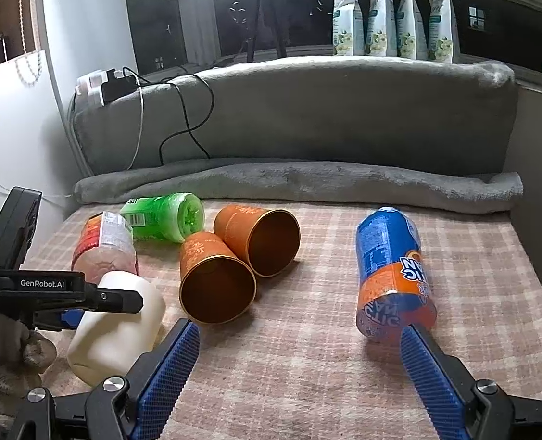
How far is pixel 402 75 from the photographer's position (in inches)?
12.89

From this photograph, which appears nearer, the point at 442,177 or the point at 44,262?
the point at 442,177

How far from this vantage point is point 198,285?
0.286m

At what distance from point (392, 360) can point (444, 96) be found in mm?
332

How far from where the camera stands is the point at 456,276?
25.7 cm

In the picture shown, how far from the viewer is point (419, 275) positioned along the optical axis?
0.199 m

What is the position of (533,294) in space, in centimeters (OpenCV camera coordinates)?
(26.7, 7.0, 20.7)

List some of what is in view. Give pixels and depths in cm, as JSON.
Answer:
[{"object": "grey rolled blanket", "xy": [296, 182], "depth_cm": 41.1}, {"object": "blue-orange bottle", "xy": [392, 274], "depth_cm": 20.0}, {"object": "checked blanket", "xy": [320, 399], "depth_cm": 18.5}]

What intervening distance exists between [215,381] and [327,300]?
127 millimetres

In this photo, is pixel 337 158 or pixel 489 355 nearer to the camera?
pixel 489 355

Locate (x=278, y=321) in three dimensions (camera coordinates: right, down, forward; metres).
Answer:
(0.006, 0.091, 0.256)

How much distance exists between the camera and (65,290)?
6.04 inches

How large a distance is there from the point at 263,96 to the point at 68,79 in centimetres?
51.3

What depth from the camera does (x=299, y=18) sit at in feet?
3.133

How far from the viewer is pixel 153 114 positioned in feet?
1.539

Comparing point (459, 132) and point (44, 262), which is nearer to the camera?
point (459, 132)

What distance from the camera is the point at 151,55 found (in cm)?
89.6

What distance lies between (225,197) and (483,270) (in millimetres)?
366
